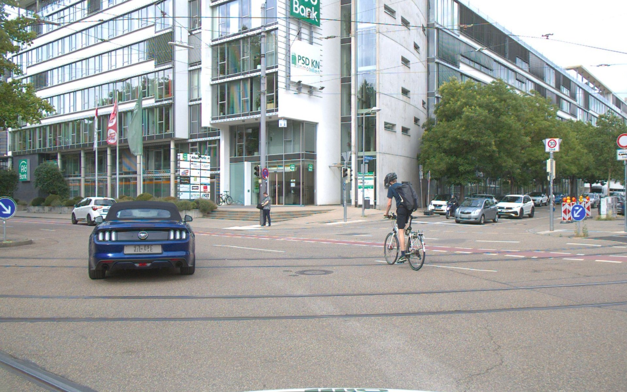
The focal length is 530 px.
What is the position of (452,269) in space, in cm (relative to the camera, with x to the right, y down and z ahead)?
(280, 151, 1098)

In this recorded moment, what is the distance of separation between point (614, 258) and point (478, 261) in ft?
10.8

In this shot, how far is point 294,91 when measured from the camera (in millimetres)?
40096

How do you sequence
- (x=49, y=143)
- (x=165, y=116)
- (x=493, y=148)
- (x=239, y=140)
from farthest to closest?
(x=49, y=143), (x=165, y=116), (x=239, y=140), (x=493, y=148)

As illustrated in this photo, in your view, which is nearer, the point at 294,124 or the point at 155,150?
the point at 294,124

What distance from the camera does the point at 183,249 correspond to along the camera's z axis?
9.04 m

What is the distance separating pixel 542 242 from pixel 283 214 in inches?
729

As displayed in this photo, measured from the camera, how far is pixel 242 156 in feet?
157

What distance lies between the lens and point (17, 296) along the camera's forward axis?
8.09 meters

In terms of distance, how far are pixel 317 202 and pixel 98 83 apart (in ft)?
99.4

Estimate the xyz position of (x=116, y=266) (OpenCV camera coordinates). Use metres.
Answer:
(-3.32, 1.15, 8.64)

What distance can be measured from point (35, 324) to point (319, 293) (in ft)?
12.8

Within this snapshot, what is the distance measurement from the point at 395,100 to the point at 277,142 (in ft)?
33.3

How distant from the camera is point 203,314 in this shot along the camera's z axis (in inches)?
270

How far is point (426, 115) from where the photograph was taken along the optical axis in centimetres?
5106

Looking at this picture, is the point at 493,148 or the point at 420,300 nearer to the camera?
the point at 420,300

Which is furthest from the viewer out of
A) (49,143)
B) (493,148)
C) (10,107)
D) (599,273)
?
(49,143)

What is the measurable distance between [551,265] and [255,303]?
7.23 m

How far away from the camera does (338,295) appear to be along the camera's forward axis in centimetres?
794

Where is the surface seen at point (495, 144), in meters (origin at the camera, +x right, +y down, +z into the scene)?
(14.01, -3.63, 41.65)

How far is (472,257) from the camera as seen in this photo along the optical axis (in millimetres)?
13072

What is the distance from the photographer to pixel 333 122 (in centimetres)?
4403

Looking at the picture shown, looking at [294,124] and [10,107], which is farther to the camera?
[294,124]
